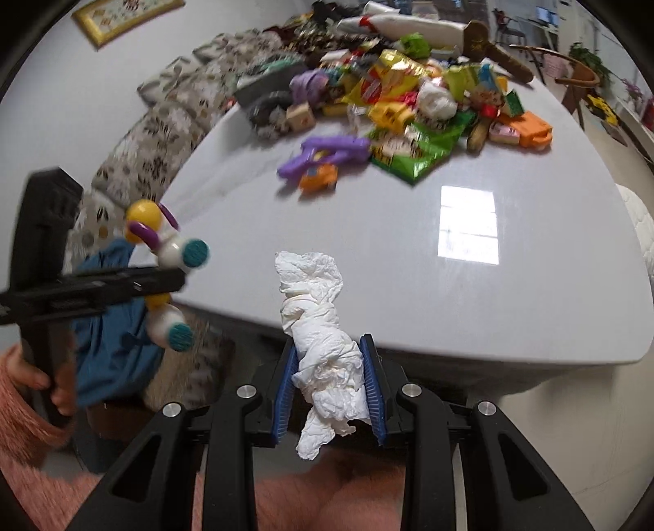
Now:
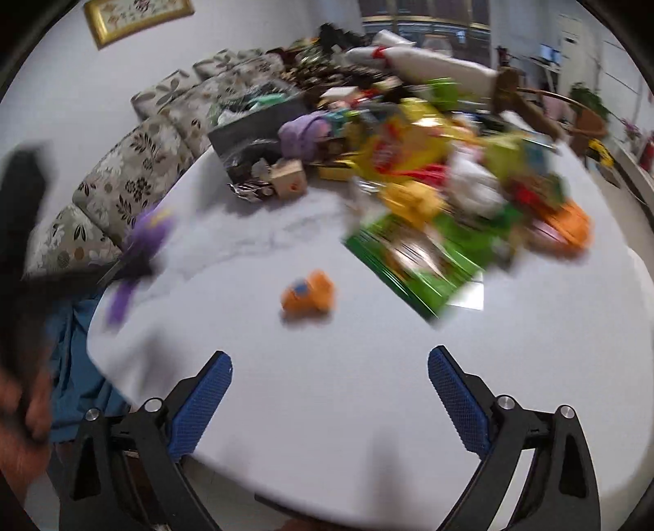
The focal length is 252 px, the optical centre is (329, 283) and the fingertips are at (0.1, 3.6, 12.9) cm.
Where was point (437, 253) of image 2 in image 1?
[412, 144]
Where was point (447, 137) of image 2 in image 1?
[418, 74]
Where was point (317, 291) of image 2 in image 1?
[324, 173]
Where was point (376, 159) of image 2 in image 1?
[365, 94]
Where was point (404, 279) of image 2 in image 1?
[387, 161]
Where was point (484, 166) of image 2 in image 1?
[445, 88]
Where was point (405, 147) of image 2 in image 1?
[385, 84]
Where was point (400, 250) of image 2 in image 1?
[384, 145]
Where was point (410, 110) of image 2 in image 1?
[386, 58]
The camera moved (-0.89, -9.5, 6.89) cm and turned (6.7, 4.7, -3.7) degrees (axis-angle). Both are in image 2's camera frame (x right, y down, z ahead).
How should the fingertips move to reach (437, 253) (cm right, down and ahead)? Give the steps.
Same point in image 1: (412, 144)
Lens distortion: too large to triangulate
Estimated depth ~ 19.3 cm
Right of the camera ~ 8.9 cm
Down from the camera ~ -2.5 cm
Offset = (right, down, depth) - fingertips = (8.9, -2.5, 19.3) - (0.1, 3.6, 12.9) = (8.8, -6.1, 6.4) cm
Between the fingers? no
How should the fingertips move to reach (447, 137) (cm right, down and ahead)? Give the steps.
Same point in image 1: (418, 74)
Lens distortion: too large to triangulate
Estimated depth ~ 21.1 cm
Right of the camera ~ 12.4 cm
Down from the camera ~ -15.4 cm
Offset = (right, down, depth) - fingertips = (12.4, -15.4, 21.1) - (0.1, 3.6, 12.9) = (12.3, -19.0, 8.2) cm
Between the fingers? no
